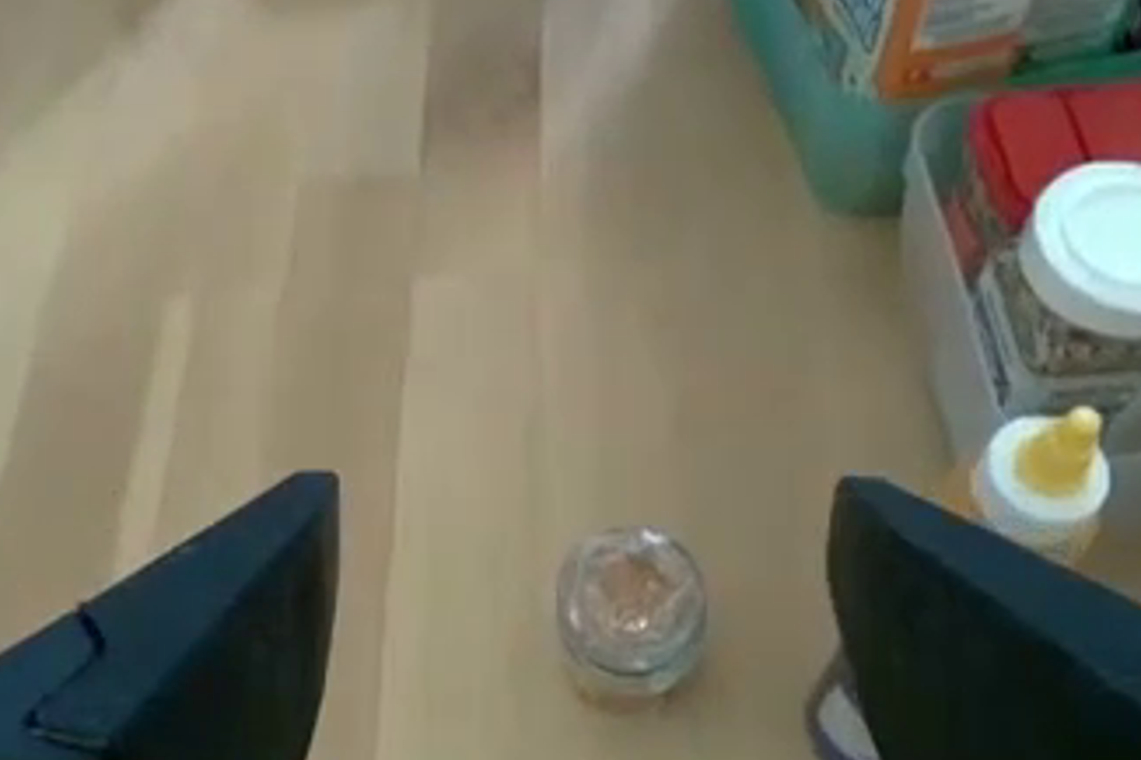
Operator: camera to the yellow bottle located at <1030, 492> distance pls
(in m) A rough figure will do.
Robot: 0.26
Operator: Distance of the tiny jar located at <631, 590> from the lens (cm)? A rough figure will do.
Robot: 29
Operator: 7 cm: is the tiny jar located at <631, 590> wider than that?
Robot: Nope.
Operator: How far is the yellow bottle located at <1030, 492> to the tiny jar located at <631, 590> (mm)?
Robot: 98
